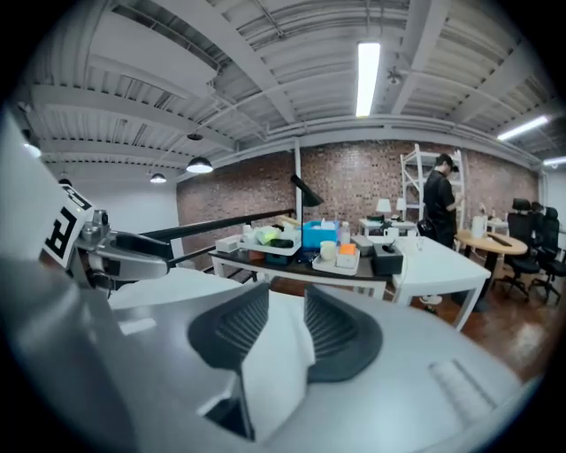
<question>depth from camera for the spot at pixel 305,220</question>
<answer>Close to 9.5 feet.</answer>
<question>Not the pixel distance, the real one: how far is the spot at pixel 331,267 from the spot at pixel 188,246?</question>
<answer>Roughly 20.1 feet.</answer>
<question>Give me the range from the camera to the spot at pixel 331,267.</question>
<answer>It's about 2.0 feet away.</answer>
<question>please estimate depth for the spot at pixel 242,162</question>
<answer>Roughly 11.1 feet from the viewpoint.</answer>
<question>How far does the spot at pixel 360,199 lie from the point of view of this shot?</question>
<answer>The spot at pixel 360,199 sits about 7.8 feet away.</answer>
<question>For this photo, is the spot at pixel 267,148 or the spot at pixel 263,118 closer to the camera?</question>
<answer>The spot at pixel 263,118 is closest.</answer>
